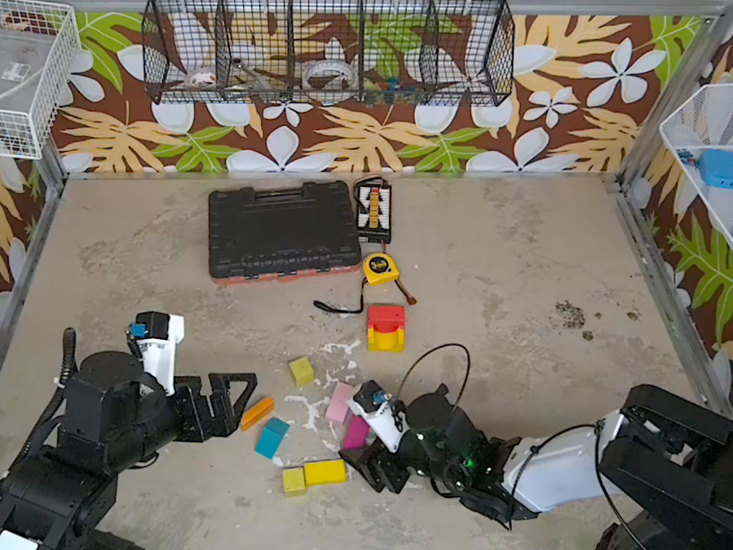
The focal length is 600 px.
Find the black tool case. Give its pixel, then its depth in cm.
(309, 231), 108.8 cm
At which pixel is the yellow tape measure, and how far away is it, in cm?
(380, 268), 104.9 cm
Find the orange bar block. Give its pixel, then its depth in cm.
(263, 410), 89.5 cm
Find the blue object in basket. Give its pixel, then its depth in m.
(721, 166), 0.877 m
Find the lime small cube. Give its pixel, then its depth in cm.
(294, 480), 83.5 cm
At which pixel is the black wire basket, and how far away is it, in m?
(222, 38), 0.988 m
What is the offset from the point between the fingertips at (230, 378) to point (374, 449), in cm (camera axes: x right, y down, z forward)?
18.4, 10.5, 4.8
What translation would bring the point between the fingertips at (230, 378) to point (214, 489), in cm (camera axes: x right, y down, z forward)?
-3.7, 18.4, 11.0
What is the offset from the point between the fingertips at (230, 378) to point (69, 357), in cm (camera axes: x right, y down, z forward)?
-12.0, -6.6, -19.5
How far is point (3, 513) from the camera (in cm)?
50.3
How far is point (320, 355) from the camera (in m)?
0.976
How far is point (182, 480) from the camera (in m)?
0.855
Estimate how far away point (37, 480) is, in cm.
52.1
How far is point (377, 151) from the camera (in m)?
1.229
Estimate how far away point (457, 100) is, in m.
1.111
